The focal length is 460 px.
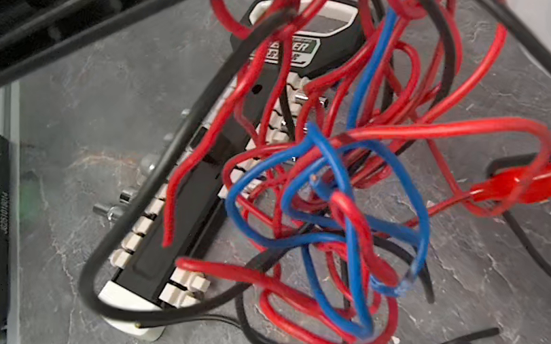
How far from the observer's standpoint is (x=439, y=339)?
0.24m

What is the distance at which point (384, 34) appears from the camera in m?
0.11

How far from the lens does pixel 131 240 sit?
356mm

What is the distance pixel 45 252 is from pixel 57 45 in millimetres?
334

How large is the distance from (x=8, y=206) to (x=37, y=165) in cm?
3.9

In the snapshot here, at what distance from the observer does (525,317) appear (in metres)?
0.22

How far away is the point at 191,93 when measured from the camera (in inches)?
16.99

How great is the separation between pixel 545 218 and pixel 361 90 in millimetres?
178

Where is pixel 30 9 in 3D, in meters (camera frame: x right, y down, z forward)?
(-0.056, -0.037, 0.120)

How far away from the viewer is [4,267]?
41.6cm

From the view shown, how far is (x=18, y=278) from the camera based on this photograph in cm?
40.8

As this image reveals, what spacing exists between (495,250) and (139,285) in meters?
0.22

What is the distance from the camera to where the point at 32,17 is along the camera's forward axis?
0.11m

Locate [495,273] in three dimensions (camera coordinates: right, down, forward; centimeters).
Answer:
(12.0, 5.2, 23.6)

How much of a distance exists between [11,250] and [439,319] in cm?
34.7

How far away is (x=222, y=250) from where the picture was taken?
1.085ft

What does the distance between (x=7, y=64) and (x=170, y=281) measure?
0.747ft

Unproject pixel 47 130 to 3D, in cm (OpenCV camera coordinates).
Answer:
(-21.3, -4.2, 50.1)
